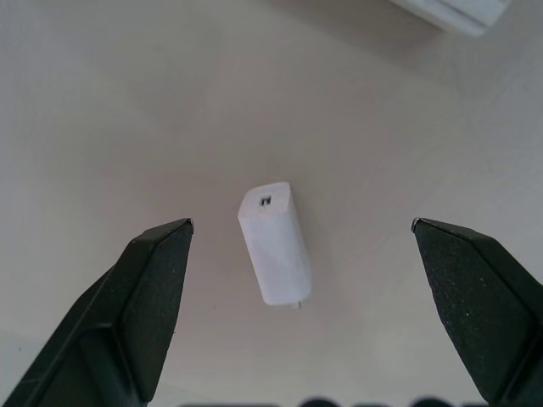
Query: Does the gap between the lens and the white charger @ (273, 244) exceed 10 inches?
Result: no
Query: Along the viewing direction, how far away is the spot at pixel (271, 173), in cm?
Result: 16 centimeters
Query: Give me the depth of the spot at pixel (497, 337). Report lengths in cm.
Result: 7 centimeters
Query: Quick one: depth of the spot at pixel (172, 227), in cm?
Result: 9 centimeters
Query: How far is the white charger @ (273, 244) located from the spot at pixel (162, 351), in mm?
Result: 76 millimeters
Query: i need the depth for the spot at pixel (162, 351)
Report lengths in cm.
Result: 8 centimeters
